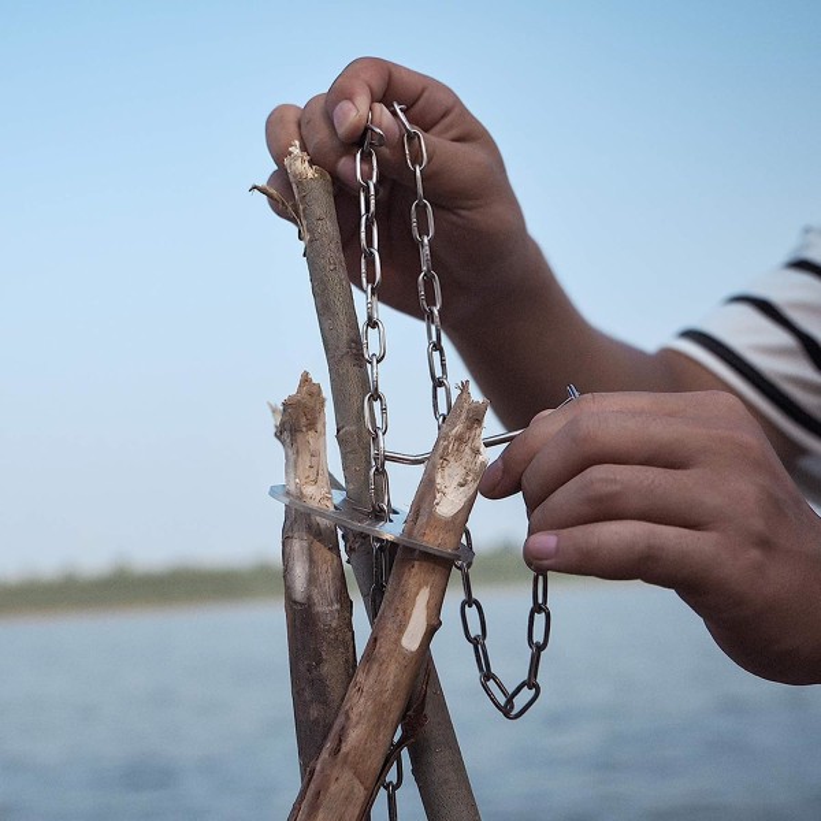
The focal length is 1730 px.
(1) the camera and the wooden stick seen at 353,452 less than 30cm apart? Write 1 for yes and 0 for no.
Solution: 0
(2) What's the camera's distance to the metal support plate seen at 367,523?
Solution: Somewhere near 70.7cm.
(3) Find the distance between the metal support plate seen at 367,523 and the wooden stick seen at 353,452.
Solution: That's roughly 4.5cm.
